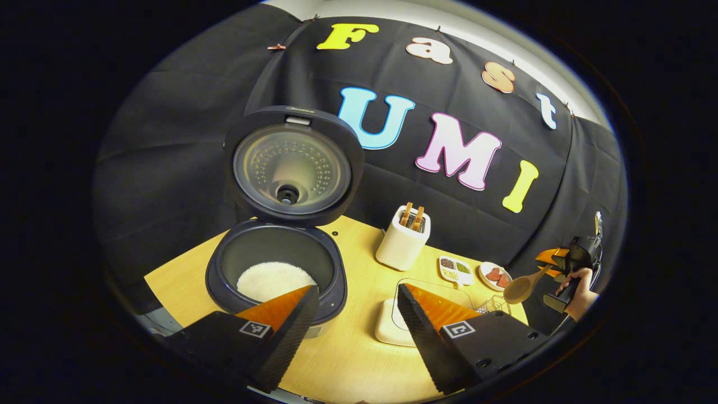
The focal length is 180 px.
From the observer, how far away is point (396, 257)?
51.5cm

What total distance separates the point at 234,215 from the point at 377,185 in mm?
829

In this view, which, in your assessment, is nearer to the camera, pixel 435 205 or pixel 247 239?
pixel 247 239

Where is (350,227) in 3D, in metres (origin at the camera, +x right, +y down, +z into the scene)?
(-0.034, 0.101, 0.719)

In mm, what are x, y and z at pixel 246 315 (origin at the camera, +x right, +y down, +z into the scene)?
(-68, 76, 72)

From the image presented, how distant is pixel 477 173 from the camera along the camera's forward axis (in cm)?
65.5

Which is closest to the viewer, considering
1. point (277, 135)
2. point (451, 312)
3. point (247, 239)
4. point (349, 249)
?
point (451, 312)

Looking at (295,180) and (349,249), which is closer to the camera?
(295,180)

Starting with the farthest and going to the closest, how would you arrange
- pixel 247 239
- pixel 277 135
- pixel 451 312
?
1. pixel 247 239
2. pixel 277 135
3. pixel 451 312

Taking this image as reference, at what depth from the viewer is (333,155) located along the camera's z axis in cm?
25.5

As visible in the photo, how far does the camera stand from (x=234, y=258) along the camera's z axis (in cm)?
25.3

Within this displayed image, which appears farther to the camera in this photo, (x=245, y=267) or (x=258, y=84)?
(x=258, y=84)

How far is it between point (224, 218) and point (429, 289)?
1056mm

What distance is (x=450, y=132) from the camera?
2.060ft

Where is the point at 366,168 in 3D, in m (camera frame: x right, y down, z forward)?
(0.031, -0.182, 0.764)

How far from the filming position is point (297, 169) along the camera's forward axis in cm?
28.0

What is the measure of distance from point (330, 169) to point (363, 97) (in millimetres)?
604

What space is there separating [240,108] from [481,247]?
58.34 inches

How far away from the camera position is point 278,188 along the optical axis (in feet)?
1.00

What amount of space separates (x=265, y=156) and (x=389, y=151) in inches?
22.59

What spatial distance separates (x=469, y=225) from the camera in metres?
0.74

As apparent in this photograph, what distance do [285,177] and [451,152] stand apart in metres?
0.67

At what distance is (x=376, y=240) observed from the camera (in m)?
0.67
